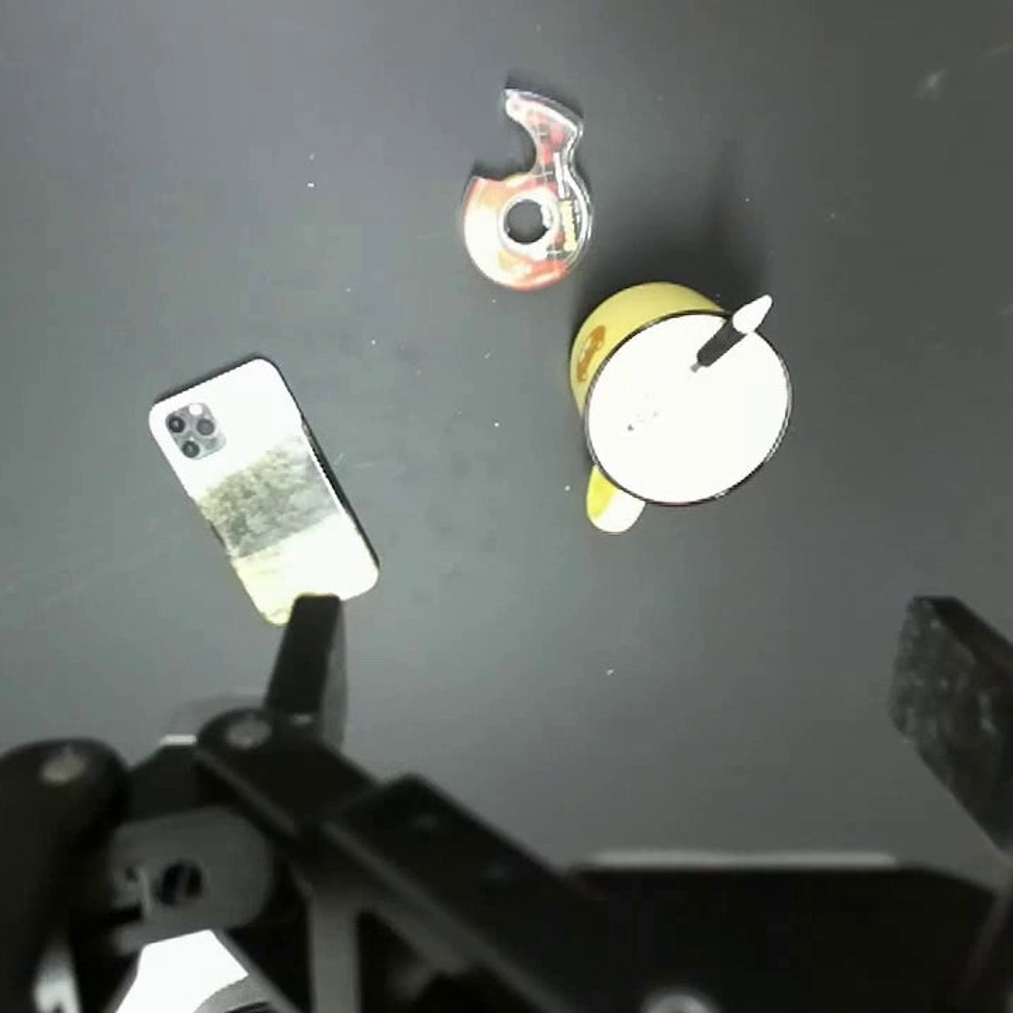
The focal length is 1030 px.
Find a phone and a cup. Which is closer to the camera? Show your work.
Phone: pixel (225, 427), depth ≈ 55.9 cm
Cup: pixel (683, 384), depth ≈ 48.5 cm
Compare the depths: 48.5 < 55.9
Closer: cup
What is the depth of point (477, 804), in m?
0.684
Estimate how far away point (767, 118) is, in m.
0.510
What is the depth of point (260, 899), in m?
0.116
